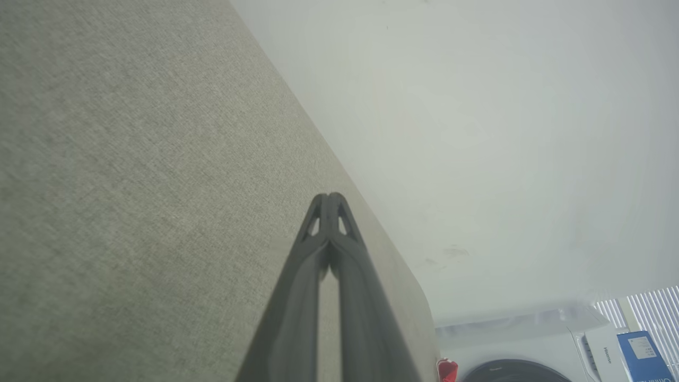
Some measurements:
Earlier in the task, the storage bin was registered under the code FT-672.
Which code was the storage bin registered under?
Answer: The storage bin was registered under the code FT-672.
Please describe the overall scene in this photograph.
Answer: A closed grey gripper points forward across a plain, greyish-beige textured surface, with a smooth pale surface beside it. In the lower right corner are a white appliance with a dark round front, a red object, a blue item with a white label, and part of some window blinds.
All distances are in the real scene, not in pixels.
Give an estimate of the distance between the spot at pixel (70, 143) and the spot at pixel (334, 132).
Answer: I get 53.4 centimetres.
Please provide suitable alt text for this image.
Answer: Tilted view past a grey gripper towards plain pale surfaces, with a white appliance in the corner.
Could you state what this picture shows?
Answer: The picture shows a wrist-camera view of a grey two-fingered gripper in front of a greyish-beige surface and a pale one, with a white appliance and a few colourful items in the lower right corner.
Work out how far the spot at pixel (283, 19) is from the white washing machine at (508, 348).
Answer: Estimated: 132.5 centimetres.
